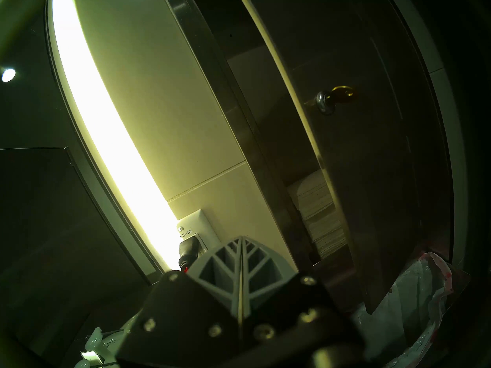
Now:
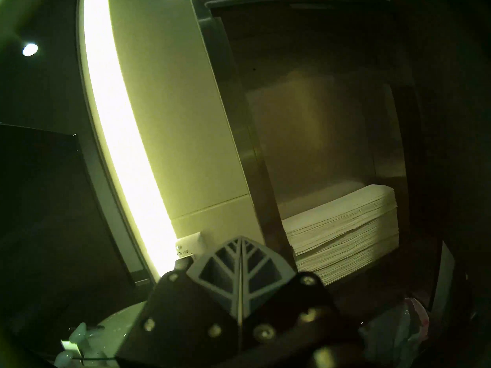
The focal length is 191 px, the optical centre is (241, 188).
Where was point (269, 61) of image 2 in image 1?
[245, 24]
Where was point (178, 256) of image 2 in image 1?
[182, 238]
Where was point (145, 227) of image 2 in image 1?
[141, 212]
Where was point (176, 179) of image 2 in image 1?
[165, 157]
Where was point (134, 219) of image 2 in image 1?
[127, 204]
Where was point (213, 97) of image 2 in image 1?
[190, 62]
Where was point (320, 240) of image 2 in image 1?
[328, 200]
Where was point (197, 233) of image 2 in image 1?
[198, 211]
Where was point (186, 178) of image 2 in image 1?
[175, 154]
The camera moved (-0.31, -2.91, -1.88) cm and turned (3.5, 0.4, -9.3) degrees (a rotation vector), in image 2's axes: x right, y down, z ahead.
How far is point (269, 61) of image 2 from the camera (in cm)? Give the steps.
Match in image 1: (245, 24)
Lens distortion: too large to triangulate
Estimated depth ≈ 35.1 cm
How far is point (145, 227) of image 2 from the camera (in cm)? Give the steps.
Match in image 1: (141, 212)
Lens distortion: small
With the camera's turn undone = (141, 212) rotated by (-3.5, -0.4, 9.3) degrees = (135, 207)
Parallax in y = 207 - 227 = -20 px
Pixels from centre = 207 - 188 = 19 px
Depth = (focal length * move down - pixels from centre * move ahead) / parallax = (191 * (-2.91) - 19 * (-1.88)) / (-20) = (-555.81 - (-35.72)) / (-20) = -520.09 / (-20) = 26.0 cm
